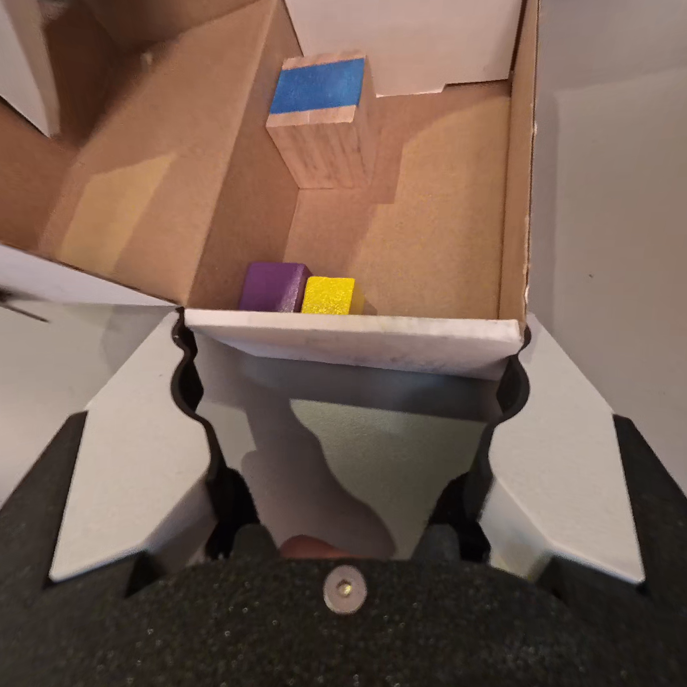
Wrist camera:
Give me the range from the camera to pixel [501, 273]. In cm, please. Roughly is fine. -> 14 cm, roughly.
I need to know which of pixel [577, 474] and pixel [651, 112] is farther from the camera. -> It's pixel [651, 112].
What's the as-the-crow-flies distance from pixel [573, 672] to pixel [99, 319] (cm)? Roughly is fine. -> Straight line: 23 cm.
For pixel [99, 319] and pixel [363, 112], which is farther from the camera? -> Pixel [99, 319] is further.
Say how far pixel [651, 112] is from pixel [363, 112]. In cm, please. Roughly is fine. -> Roughly 13 cm in a straight line.
